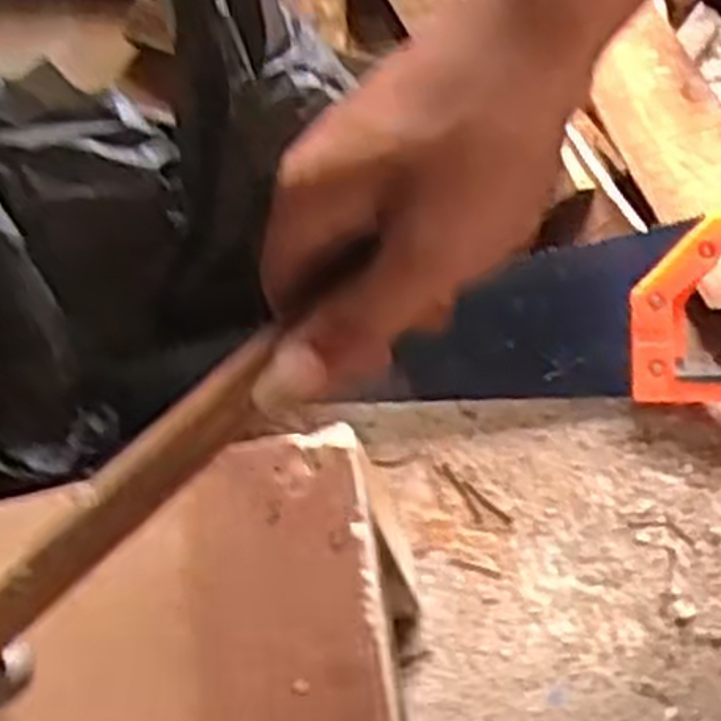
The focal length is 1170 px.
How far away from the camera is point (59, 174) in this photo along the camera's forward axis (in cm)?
66.4

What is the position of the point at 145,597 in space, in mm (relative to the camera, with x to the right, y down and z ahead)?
(-76, 85, 458)

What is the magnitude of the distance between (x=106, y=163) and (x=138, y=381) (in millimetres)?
129

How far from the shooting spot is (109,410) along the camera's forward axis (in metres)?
0.70

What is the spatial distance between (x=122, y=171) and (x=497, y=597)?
312mm

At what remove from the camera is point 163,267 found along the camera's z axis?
2.309 feet

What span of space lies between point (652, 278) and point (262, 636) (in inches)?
12.98

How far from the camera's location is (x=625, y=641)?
0.63 m

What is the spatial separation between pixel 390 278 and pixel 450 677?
14.67 inches

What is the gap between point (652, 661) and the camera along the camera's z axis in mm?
625

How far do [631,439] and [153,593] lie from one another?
32.1 cm

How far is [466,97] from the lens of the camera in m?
0.31

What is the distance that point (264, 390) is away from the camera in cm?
34.3

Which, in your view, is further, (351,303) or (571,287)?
(571,287)

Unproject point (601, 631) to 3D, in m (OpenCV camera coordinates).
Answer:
(0.130, 0.144, 0.636)

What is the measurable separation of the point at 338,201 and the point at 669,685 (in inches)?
15.80

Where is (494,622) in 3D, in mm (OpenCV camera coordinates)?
(74, 140, 647)

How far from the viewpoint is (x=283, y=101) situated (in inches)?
22.12

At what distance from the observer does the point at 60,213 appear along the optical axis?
676 millimetres
